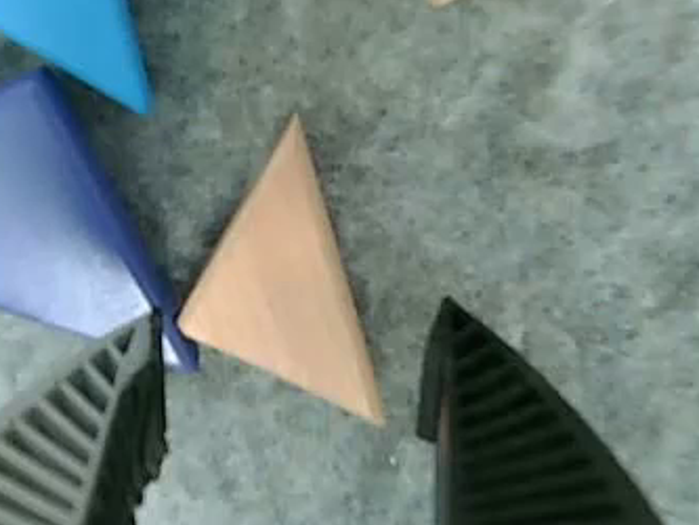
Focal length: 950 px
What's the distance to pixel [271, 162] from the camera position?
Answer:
Pixel [271, 162] sits 0.122 m from the camera.
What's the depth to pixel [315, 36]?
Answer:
Pixel [315, 36] sits 0.120 m from the camera.
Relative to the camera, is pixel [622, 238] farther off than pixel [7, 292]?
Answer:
yes
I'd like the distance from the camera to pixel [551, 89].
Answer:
In camera coordinates, pixel [551, 89] has a depth of 0.126 m.
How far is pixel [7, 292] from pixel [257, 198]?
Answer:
distance from pixel [7, 292] to pixel [257, 198] is roughly 0.034 m
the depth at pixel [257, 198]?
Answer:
The distance from the camera to pixel [257, 198] is 0.122 m.
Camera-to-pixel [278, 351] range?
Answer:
Pixel [278, 351] has a depth from the camera of 0.132 m.
